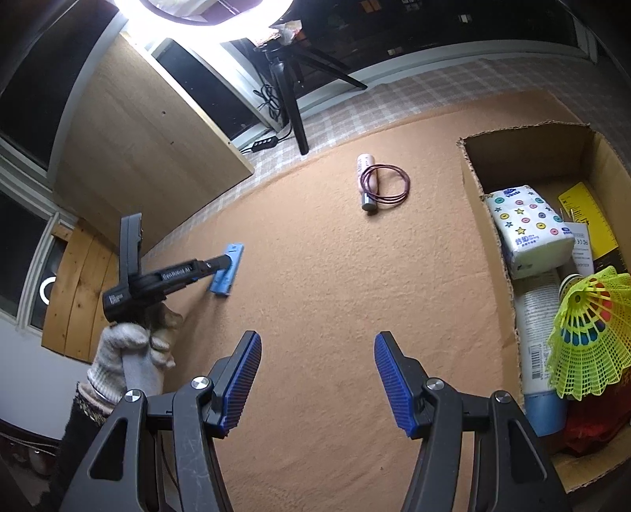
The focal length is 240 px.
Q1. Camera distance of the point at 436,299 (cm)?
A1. approximately 18 cm

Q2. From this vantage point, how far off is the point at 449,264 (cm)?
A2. approximately 19 cm

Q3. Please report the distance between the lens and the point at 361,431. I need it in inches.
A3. approximately 7 in

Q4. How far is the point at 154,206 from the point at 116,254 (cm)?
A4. approximately 38 cm

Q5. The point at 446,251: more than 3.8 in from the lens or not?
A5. yes

